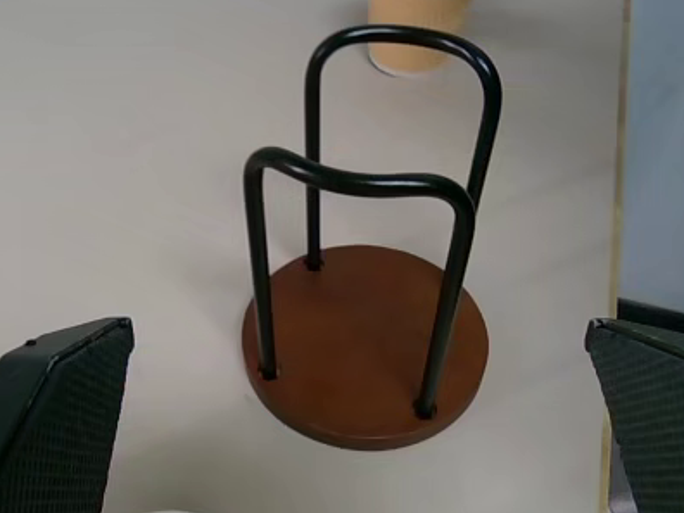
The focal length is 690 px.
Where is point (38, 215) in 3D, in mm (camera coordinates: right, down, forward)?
(-162, -22, 353)

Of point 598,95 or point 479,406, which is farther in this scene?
point 598,95

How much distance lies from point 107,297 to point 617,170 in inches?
10.86

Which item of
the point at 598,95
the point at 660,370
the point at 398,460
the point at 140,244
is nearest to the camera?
the point at 660,370

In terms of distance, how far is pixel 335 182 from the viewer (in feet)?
0.571

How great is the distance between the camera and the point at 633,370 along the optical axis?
0.095 meters

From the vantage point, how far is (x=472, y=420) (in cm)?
27.4

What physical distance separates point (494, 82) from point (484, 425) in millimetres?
134

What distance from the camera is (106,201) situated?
1.182 ft

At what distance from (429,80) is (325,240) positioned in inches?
6.47

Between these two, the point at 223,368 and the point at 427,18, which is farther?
the point at 427,18

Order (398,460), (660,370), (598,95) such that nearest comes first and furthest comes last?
(660,370) → (398,460) → (598,95)

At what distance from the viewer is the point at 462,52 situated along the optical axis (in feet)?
0.713

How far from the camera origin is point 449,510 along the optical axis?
0.817 ft

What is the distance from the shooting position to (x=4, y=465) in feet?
0.195

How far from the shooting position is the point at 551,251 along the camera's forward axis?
1.115 feet

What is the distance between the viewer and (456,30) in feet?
1.492

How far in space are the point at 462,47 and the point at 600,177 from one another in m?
0.192

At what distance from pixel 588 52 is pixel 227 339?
12.59 inches

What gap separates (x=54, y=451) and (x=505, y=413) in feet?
0.759

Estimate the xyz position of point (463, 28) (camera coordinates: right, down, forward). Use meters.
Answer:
(0.084, -0.159, 0.489)

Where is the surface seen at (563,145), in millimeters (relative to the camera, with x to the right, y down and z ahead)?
(125, -62, 399)

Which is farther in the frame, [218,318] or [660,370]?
[218,318]
